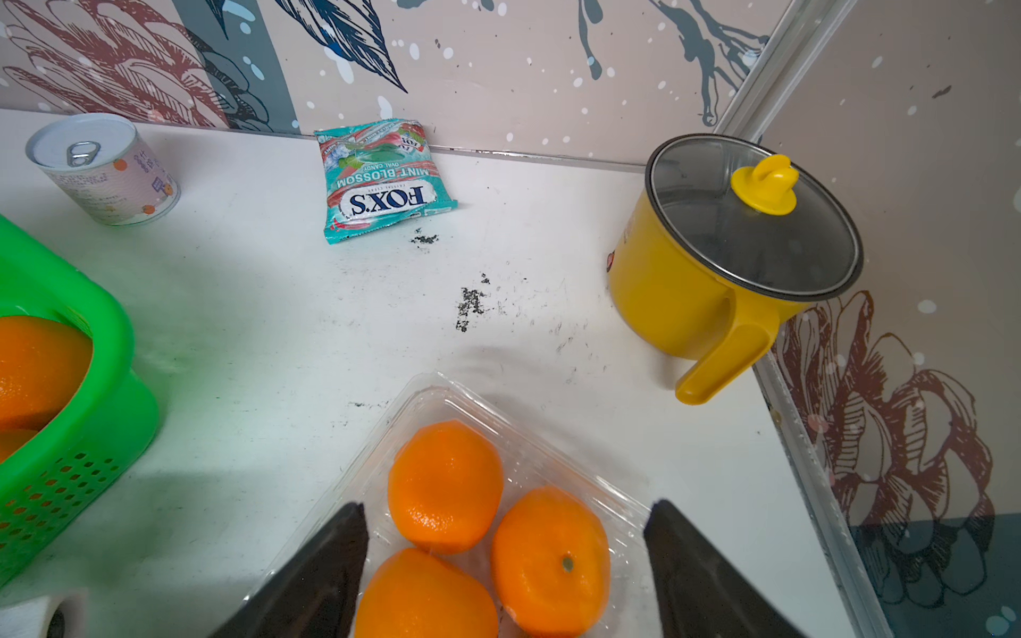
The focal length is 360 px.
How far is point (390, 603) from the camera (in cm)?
17.5
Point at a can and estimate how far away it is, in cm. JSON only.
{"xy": [90, 151], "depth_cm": 30.7}
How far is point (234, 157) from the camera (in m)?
0.410
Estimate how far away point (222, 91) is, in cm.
43.4
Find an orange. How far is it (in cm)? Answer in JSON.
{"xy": [444, 488], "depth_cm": 21.8}
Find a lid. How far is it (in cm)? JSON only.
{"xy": [788, 251], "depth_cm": 25.6}
